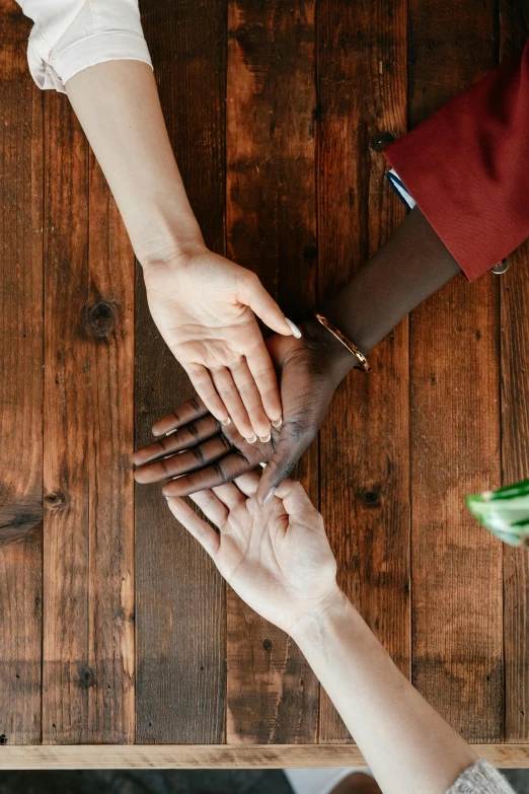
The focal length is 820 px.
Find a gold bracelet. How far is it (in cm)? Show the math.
Position in the image: (344, 342)
Edge pixels: (315, 311), (370, 371)
Apparent size = sqrt((370 - 315)**2 + (371 - 311)**2) = 81 px
Actual size ~ 7.5 cm
Distance from the camera = focal length * actual size / apparent size = 820 * 7.5 / 81 = 75.9 cm
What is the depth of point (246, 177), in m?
0.81
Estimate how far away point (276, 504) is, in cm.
75.3
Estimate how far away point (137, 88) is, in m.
0.70
